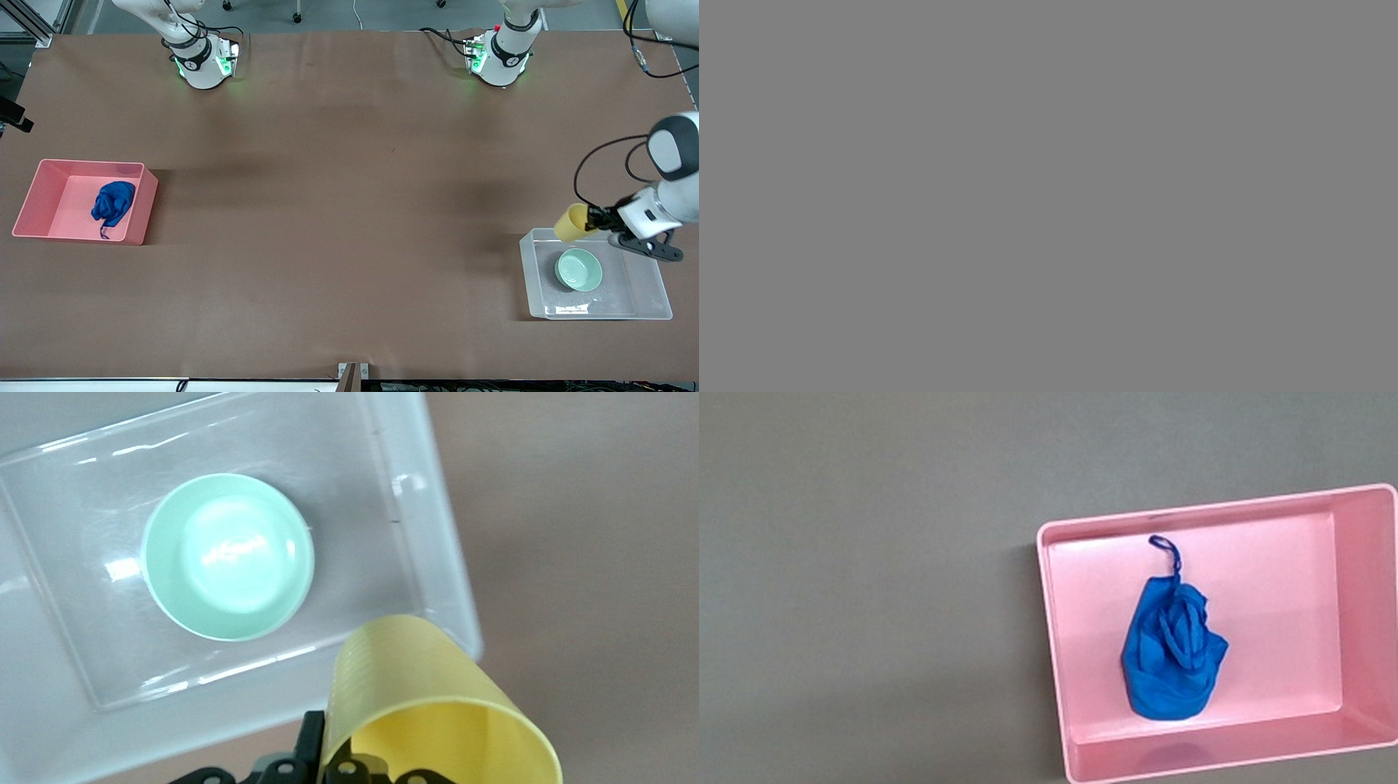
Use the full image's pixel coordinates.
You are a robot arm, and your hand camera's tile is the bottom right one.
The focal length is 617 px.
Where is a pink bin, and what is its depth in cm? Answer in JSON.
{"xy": [1366, 620], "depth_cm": 60.3}
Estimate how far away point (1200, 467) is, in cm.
61.9
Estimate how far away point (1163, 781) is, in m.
0.678
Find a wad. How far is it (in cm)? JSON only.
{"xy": [1172, 653], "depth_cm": 62.1}
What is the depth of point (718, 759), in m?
0.658
